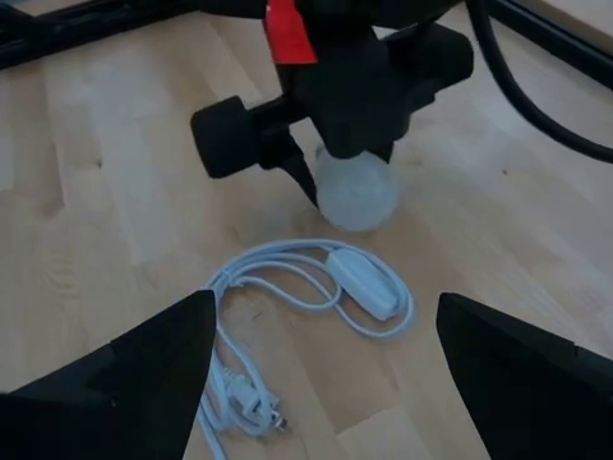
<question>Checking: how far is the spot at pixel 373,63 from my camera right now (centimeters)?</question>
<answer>It's about 21.0 cm away.</answer>
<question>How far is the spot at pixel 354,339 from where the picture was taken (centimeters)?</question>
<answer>Somewhere near 27.7 cm.</answer>
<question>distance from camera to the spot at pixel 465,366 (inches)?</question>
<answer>Around 3.7 in.</answer>
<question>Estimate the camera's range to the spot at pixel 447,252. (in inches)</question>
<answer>Depth: 12.3 in.</answer>
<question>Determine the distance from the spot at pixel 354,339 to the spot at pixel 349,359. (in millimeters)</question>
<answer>roughly 14 mm</answer>
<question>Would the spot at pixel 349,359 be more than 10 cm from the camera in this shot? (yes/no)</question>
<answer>yes</answer>
